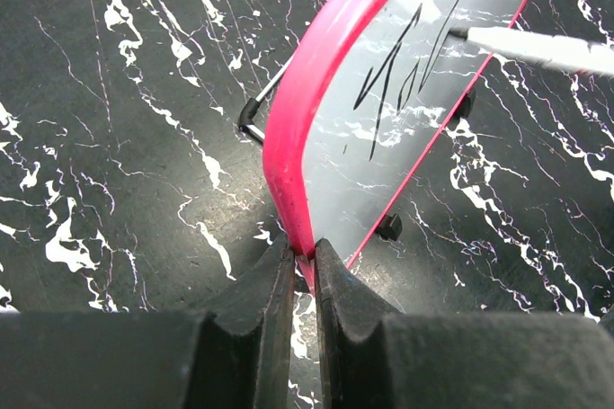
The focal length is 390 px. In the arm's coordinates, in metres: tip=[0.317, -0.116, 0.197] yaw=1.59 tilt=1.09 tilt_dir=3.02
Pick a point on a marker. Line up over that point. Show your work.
Marker: at (566, 54)
Spot straight below the gripper: (253, 259)
Error right in the picture ≈ 0.078 m
Error up in the picture ≈ 0.061 m
Picture right, in the arm's axes = (cos(yaw), sin(yaw)) = (cos(1.59), sin(1.59)) = (-0.019, 1.000)
Picture up, in the arm's axes = (-sin(yaw), cos(yaw)) = (-1.000, -0.019)
Move = error right × picture right + error up × picture up = 0.078 × (-0.019, 1.000) + 0.061 × (-1.000, -0.019) = (-0.062, 0.077) m
Goal = tip + move = (0.317, -0.116) + (-0.062, 0.077) = (0.255, -0.039) m
Distance to move = √((-0.062)² + 0.077²) = 0.099 m
Lined up to begin with (within 0.02 m)? 0.099 ≥ 0.02, so no
